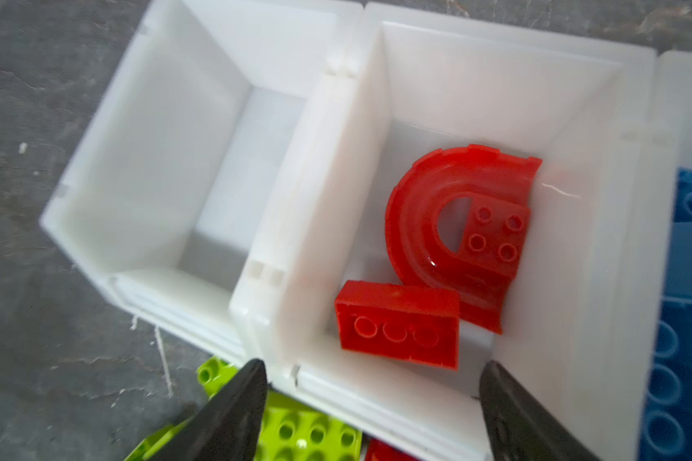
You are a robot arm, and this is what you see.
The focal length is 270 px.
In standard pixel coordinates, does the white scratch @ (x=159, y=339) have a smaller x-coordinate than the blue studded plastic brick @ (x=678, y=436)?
yes
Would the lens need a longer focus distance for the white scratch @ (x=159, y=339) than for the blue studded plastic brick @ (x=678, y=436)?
yes
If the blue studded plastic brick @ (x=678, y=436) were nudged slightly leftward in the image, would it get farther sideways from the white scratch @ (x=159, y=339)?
no
